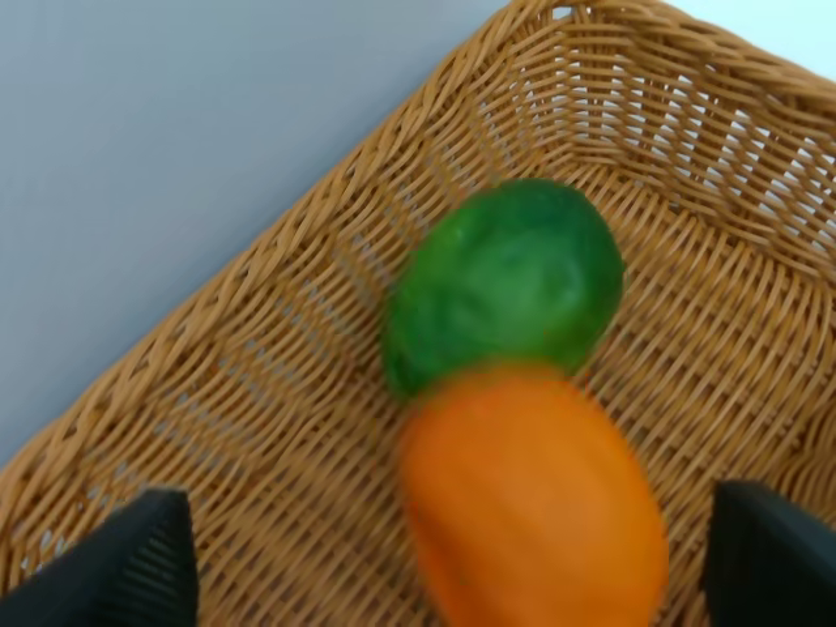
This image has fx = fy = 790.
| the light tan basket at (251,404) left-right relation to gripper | left |
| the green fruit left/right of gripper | right |
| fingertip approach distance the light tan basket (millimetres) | 121 |
